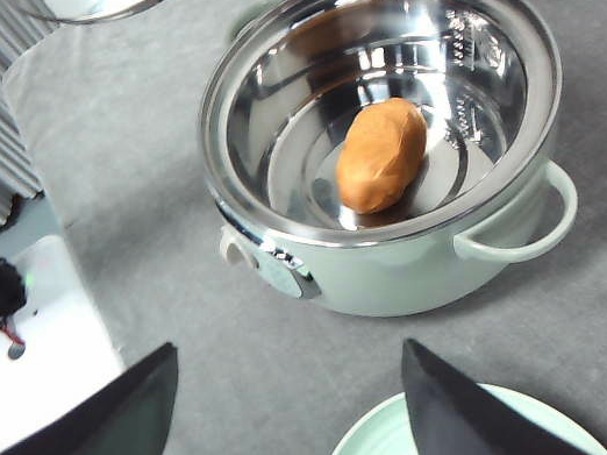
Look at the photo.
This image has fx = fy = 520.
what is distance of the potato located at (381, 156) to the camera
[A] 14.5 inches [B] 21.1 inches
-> [A] 14.5 inches
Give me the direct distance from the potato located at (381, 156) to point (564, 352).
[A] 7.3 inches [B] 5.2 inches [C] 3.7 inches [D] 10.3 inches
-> [A] 7.3 inches
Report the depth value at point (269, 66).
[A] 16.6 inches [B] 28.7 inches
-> [A] 16.6 inches
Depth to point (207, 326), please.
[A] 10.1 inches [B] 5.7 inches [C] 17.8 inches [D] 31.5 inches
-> [C] 17.8 inches
